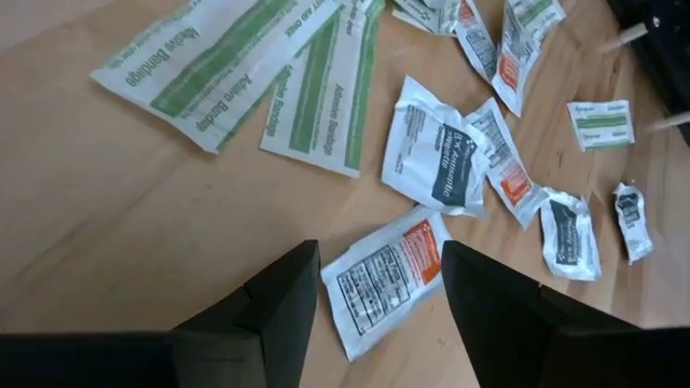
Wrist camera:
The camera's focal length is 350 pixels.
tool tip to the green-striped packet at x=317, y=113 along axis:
32 millimetres.
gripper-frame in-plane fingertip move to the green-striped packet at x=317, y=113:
23 millimetres to the left, then 38 millimetres up.
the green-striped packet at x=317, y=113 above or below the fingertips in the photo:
Above.
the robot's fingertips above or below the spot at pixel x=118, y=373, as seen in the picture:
Above.
